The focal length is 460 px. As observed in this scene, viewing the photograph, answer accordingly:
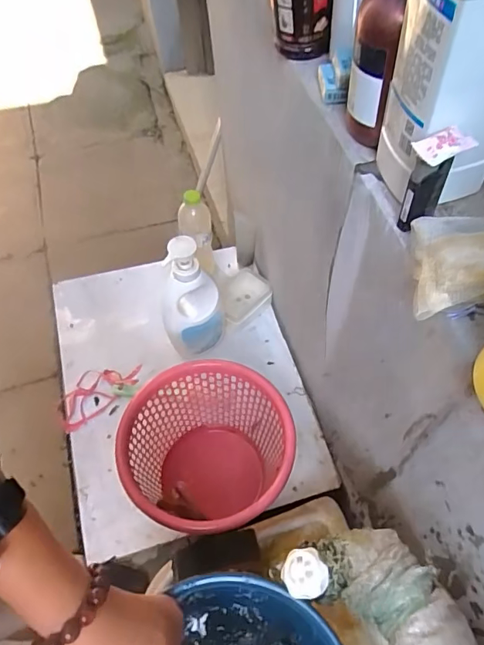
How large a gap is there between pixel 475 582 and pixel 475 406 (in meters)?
0.199

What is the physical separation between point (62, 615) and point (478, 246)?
16.30 inches

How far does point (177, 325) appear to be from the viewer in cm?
84.9

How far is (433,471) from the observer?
17.64 inches

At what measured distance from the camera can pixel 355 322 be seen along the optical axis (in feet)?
1.831

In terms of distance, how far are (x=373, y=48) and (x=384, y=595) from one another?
0.489 metres

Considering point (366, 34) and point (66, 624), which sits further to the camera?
point (366, 34)

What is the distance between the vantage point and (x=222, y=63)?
1.060 meters

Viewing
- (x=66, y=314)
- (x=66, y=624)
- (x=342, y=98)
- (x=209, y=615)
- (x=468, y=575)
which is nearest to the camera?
(x=66, y=624)

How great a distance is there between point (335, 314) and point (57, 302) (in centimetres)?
66.4

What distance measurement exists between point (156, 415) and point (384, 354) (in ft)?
1.263

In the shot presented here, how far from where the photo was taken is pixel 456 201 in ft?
1.394

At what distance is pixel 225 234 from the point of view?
1.574 metres

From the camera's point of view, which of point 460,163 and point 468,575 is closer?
point 460,163

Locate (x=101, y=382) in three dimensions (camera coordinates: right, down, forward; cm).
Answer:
(-27.4, 11.8, 91.9)

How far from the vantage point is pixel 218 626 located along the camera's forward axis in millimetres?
566

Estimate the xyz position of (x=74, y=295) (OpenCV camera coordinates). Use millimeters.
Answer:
(-370, -57, 1053)

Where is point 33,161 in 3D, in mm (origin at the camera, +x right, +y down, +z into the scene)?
(-818, -631, 1906)

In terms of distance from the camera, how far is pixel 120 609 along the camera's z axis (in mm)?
378

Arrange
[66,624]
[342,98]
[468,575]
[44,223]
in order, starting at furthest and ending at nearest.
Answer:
[44,223] → [342,98] → [468,575] → [66,624]

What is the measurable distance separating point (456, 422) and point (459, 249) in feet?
0.483

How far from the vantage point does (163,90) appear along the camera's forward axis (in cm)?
196.5
